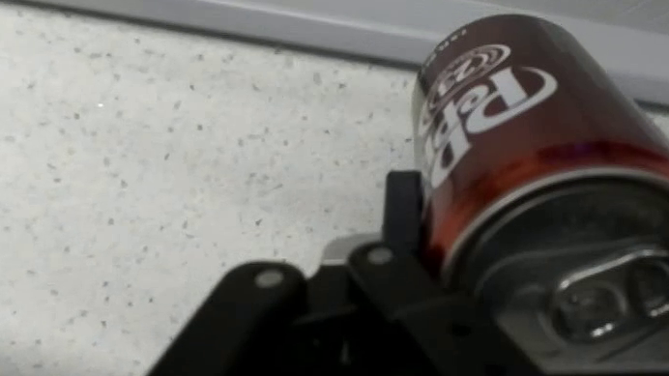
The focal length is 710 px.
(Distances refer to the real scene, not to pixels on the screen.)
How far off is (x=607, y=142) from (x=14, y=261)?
244 millimetres

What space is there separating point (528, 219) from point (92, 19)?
0.181 m

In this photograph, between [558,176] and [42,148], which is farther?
[42,148]

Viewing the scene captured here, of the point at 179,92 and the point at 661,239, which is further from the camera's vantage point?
the point at 179,92

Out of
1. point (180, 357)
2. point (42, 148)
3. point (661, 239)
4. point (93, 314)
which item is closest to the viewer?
point (180, 357)

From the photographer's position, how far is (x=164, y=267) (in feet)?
0.948

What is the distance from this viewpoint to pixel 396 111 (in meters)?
0.252

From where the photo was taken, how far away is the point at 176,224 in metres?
0.280

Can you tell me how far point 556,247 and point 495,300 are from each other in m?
0.015

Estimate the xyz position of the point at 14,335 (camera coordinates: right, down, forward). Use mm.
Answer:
(-129, 59, 309)

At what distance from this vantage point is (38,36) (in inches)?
9.85

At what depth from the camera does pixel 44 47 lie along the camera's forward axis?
25.2 centimetres

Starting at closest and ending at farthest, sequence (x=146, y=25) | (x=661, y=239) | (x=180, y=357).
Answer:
1. (x=180, y=357)
2. (x=661, y=239)
3. (x=146, y=25)

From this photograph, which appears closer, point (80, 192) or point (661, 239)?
point (661, 239)

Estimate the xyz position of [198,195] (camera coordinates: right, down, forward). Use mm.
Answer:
(-50, 2, 274)

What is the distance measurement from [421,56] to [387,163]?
5.1cm

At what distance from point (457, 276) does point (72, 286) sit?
211 mm

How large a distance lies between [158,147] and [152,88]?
0.075ft

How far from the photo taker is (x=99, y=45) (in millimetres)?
250

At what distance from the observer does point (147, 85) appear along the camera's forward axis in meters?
0.255

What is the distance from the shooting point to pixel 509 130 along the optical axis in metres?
0.134

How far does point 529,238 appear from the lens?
12.5 cm

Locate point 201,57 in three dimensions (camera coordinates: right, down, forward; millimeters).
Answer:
(-46, -46, 249)
